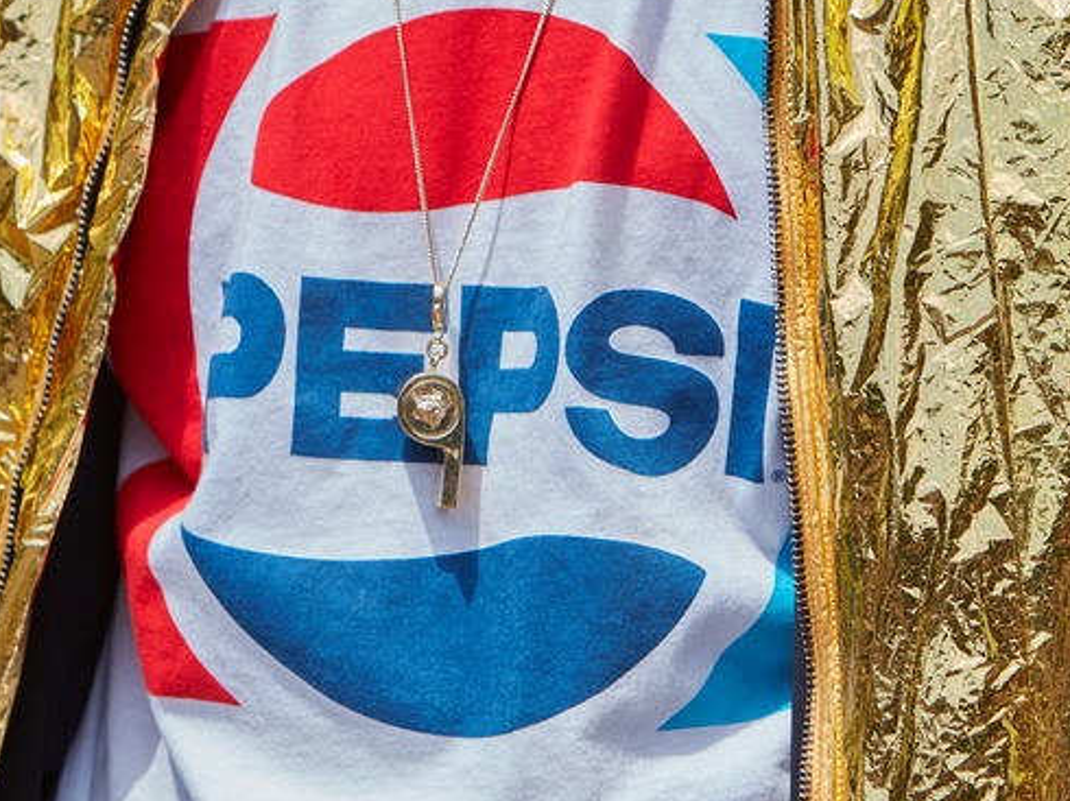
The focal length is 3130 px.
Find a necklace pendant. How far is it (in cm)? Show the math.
Location: (435, 424)
Edges: (422, 372), (455, 509)
Apparent size = sqrt((455 - 422)^2 + (509 - 372)^2) = 141 px
Physical size ≈ 4.7 cm
Distance = focal length * physical size / apparent size = 3130 * 4.7 / 141 = 104.3 cm
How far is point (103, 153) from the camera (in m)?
1.10
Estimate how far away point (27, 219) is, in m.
1.10
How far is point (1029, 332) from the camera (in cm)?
99.1
